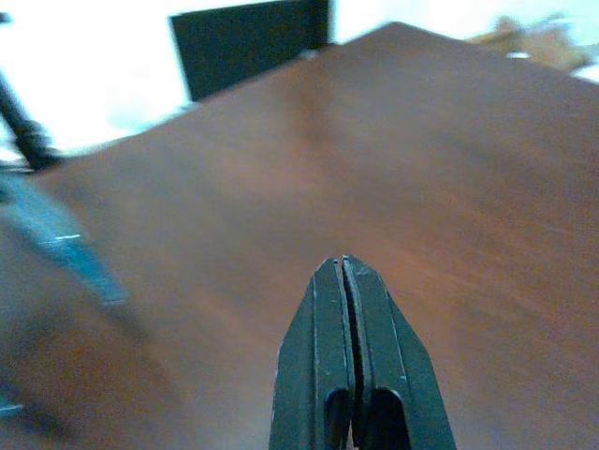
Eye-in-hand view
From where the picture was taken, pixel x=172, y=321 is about 192 millimetres away.
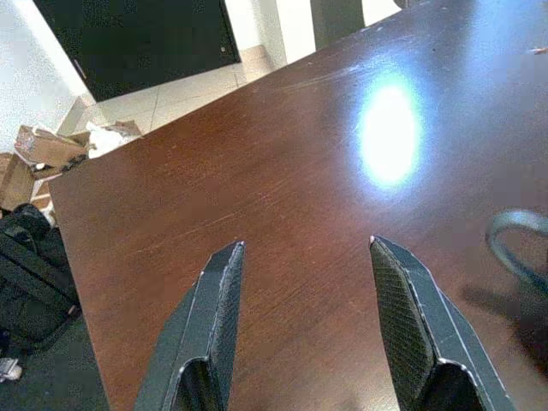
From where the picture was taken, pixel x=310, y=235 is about 275 millimetres away.
